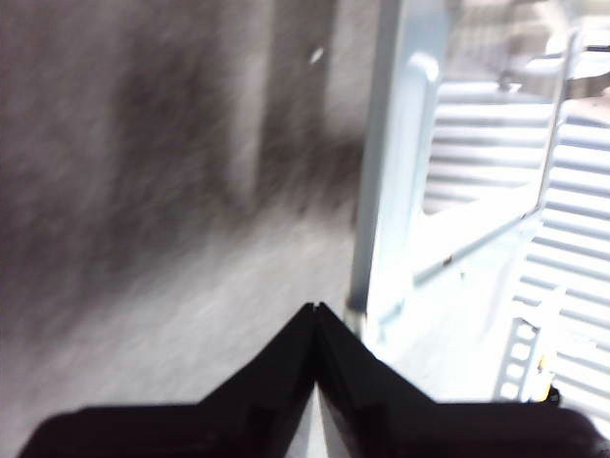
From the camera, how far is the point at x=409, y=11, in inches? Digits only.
4.8
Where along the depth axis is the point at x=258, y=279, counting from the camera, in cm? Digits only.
16.5
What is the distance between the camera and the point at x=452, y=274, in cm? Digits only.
20.2
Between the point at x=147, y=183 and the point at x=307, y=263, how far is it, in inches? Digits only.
3.5
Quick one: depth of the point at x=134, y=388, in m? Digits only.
0.130
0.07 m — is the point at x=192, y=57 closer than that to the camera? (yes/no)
No.
